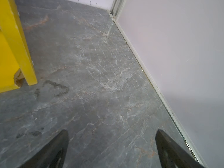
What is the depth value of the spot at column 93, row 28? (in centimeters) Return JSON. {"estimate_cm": 29.5}
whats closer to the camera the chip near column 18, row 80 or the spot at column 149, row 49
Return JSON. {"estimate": "chip near column 18, row 80"}
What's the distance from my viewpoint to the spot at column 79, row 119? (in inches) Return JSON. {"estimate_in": 6.4}
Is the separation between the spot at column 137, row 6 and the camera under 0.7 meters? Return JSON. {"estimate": true}
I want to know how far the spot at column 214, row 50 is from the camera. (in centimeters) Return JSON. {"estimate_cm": 18.7}
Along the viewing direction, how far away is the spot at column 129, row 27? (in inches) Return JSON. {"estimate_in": 15.0}
